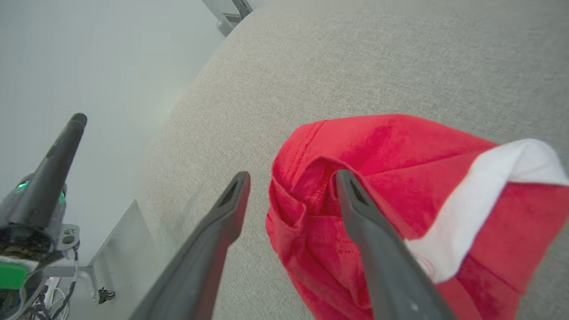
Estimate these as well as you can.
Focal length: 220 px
i need the depth for the garment at column 400, row 151
Options: 141 mm | 84 mm
141 mm
Work out how far the point at column 135, row 132 is from the camera's viewpoint.
Options: 1465 mm | 833 mm | 2576 mm
833 mm
What depth does the camera see the point at column 342, row 139 at?
Options: 1194 mm | 594 mm | 296 mm | 147 mm
147 mm
Seen from the camera, which is farther off, the point at column 235, row 298 or the point at column 153, row 209?
Options: the point at column 153, row 209 | the point at column 235, row 298
the point at column 153, row 209
Camera-to-point at column 292, row 218 range?
Options: 136 mm | 71 mm | 263 mm | 37 mm
136 mm
In this picture, how far from the camera is the point at column 270, row 137?
Options: 268 mm | 419 mm | 1026 mm | 656 mm
268 mm
What is the depth value of the point at column 421, row 162?
Options: 133 mm | 251 mm
133 mm
How much distance lies between the garment at column 400, row 151 and the point at column 270, row 137, point to point?
Options: 158 mm | 79 mm
158 mm
